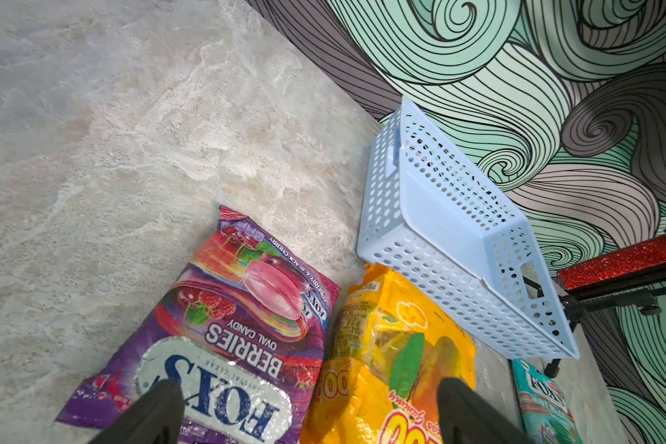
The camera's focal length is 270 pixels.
> How far are you from the yellow bag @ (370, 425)? Measure from the fingertips. Answer in a sentence.
The distance separating the yellow bag from the fingertips is 0.116m.
